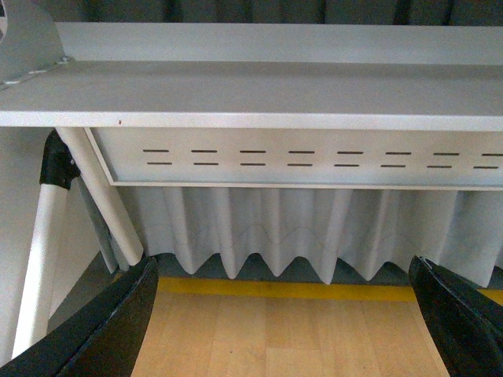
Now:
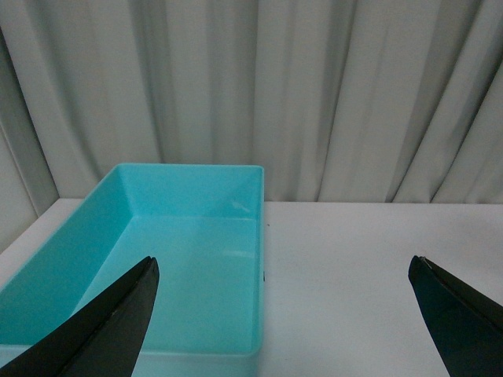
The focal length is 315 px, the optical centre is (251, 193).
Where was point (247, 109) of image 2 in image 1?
hidden
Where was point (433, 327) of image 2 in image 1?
on the gripper
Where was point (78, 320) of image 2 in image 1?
on the gripper
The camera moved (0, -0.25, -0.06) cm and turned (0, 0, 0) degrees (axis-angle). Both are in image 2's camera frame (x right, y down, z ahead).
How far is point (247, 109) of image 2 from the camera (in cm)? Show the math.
In image 1: hidden, so can't triangulate
Depth ~ 51.2 cm
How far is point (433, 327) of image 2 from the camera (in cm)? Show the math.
In image 1: it moves with the camera, so can't triangulate
Depth ~ 8.9 cm
